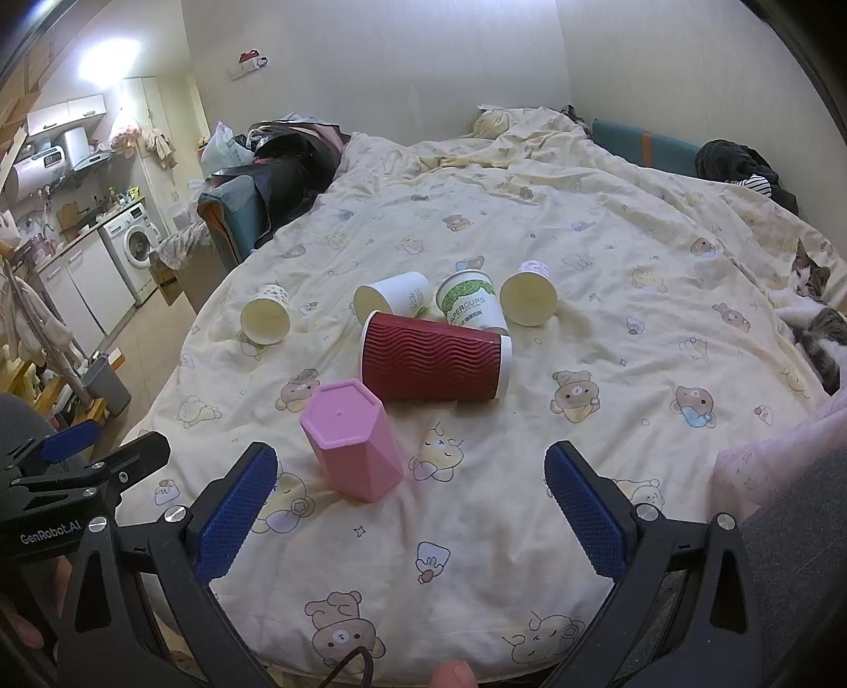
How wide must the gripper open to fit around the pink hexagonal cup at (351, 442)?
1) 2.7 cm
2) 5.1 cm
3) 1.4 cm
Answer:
2
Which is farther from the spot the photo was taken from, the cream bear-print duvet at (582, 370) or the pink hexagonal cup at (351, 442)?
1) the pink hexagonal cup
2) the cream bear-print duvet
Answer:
2
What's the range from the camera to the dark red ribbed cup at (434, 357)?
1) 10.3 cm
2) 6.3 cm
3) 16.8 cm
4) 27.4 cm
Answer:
4
